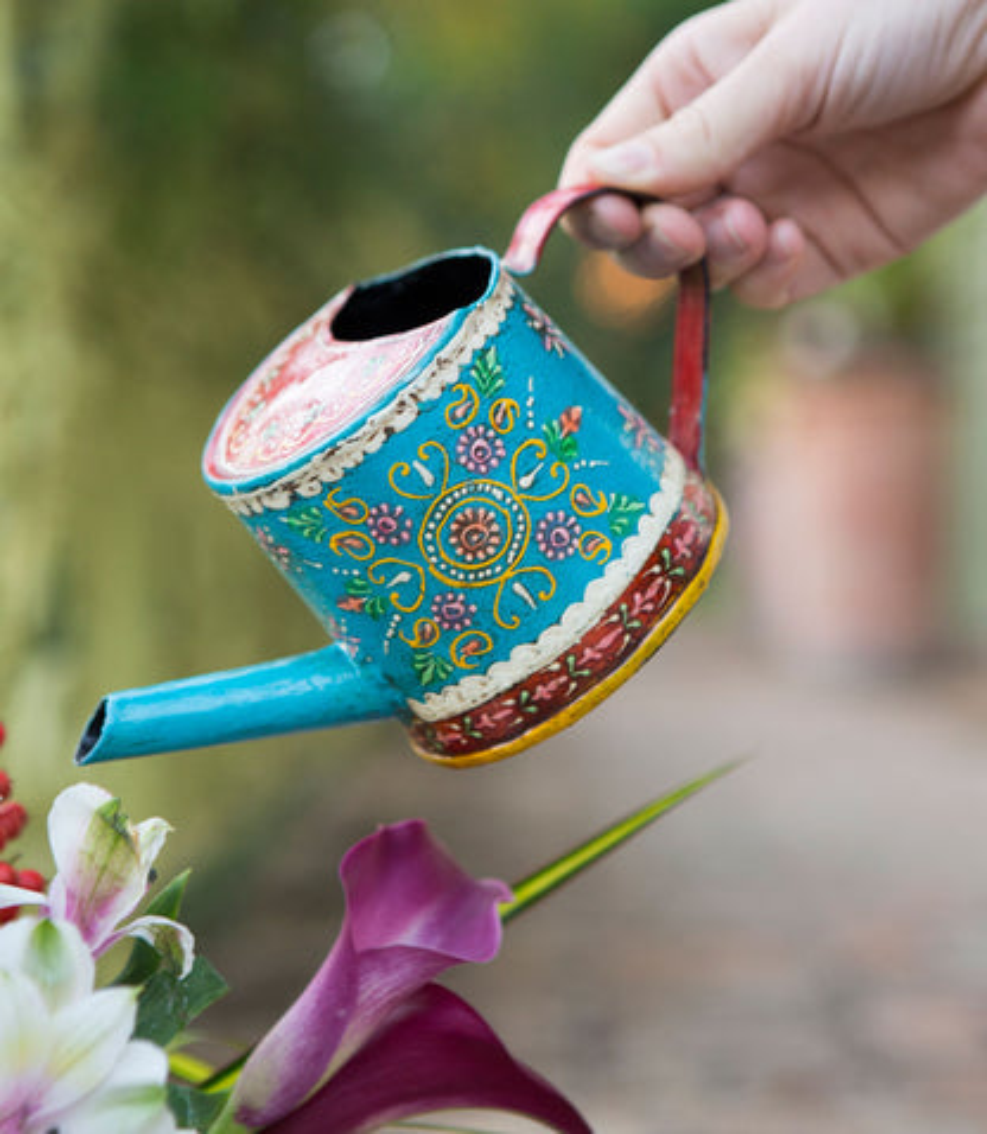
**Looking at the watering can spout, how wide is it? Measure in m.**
0.017

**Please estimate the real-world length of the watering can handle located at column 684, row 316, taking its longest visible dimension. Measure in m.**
0.092

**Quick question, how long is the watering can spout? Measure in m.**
0.074

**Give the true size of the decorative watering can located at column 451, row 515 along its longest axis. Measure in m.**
0.186

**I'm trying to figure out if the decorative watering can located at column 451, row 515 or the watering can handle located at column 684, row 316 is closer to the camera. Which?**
decorative watering can

